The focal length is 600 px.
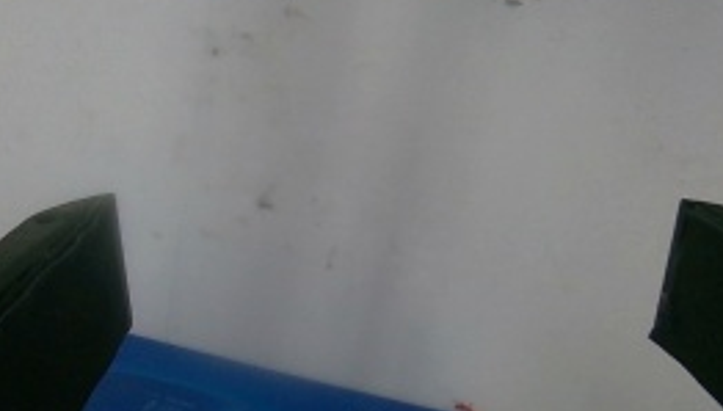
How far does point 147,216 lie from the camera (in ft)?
0.962

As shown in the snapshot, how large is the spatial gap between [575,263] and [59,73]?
0.264m

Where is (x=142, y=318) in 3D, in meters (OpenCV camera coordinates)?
(-0.111, 0.057, 0.299)

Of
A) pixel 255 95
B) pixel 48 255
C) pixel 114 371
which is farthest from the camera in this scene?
pixel 255 95

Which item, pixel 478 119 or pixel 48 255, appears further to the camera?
pixel 478 119

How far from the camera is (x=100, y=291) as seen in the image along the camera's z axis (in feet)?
0.280

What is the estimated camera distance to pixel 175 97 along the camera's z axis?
0.286 m

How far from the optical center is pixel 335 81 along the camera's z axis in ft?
0.902

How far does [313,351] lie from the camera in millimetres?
288

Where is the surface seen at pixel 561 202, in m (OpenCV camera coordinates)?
(0.087, -0.001, 0.267)

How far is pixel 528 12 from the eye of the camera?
26.2 centimetres

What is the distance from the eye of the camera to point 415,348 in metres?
0.282

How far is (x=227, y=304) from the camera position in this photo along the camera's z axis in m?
0.292

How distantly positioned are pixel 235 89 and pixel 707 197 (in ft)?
0.700

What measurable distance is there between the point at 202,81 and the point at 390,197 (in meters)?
0.105

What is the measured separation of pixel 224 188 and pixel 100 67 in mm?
87

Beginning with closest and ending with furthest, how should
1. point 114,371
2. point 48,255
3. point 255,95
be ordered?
point 48,255 → point 114,371 → point 255,95

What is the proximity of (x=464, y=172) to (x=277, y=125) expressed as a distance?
89 millimetres

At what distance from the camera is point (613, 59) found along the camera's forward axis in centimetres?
25.9

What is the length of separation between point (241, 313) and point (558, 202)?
0.514ft

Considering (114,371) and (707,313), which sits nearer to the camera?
(707,313)

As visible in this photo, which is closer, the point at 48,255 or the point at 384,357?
the point at 48,255

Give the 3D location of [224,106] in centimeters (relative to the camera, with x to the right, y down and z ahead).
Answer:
(-6.5, -4.7, 28.3)
